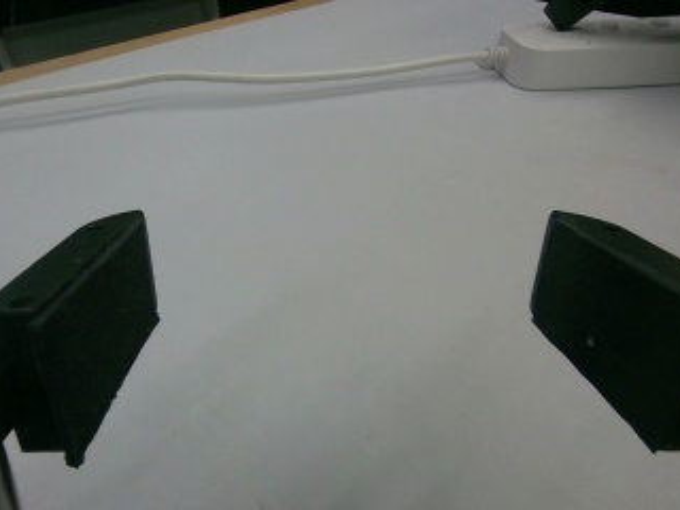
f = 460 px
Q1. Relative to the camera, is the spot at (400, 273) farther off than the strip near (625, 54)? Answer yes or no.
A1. No.

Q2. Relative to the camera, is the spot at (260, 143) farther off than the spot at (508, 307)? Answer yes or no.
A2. Yes.

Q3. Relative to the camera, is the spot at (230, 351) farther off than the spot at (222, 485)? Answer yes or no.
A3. Yes.

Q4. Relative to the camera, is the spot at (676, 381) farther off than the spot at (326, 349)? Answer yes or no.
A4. No.

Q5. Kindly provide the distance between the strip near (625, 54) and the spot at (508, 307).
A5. Approximately 27.3 cm.

